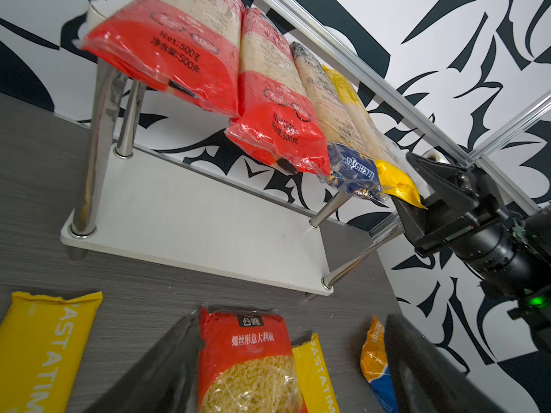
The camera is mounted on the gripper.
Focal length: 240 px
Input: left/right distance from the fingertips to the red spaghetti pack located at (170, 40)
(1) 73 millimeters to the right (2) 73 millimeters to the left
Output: (2)
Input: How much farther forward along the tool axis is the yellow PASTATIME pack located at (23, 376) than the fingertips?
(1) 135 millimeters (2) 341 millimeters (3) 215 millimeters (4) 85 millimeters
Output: (4)
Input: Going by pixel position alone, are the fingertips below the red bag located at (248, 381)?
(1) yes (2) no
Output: (2)
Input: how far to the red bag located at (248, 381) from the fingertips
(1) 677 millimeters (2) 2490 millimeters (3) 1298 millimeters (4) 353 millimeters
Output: (4)
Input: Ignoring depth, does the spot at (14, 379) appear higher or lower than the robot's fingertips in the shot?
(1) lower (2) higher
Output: (1)
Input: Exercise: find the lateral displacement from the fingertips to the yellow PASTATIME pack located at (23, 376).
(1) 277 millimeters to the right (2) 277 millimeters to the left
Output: (2)
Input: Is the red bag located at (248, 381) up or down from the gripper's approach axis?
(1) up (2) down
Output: (2)
